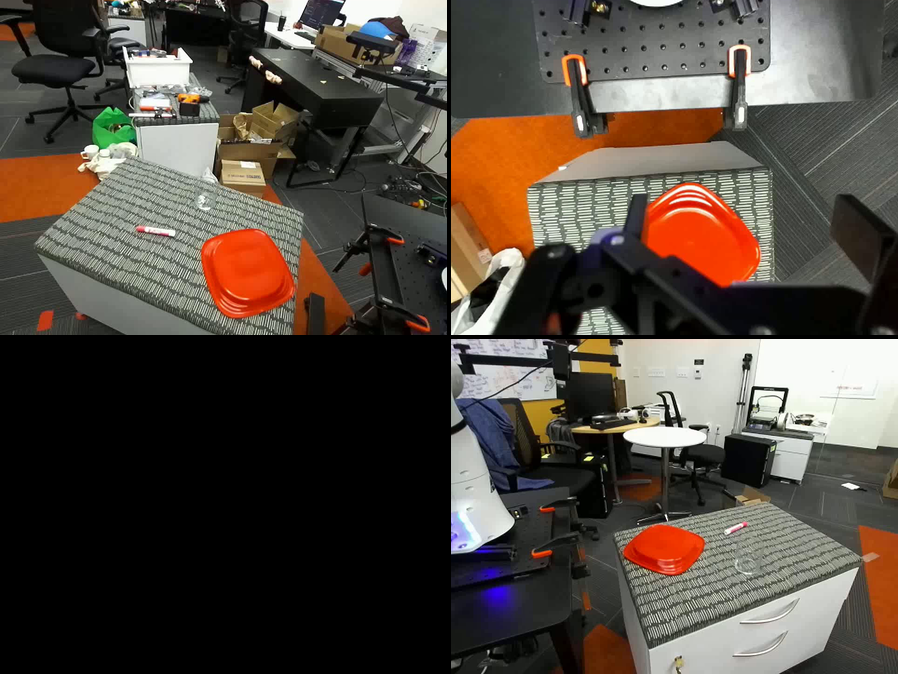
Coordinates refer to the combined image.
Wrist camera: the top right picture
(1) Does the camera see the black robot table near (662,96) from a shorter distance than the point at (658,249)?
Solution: Yes
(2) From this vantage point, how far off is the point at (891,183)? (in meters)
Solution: 1.252
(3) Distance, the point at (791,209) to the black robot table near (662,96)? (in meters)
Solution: 0.930
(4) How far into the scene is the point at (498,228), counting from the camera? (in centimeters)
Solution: 125.1
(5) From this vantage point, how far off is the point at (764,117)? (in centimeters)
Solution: 121.0
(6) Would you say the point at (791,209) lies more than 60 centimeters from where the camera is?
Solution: Yes
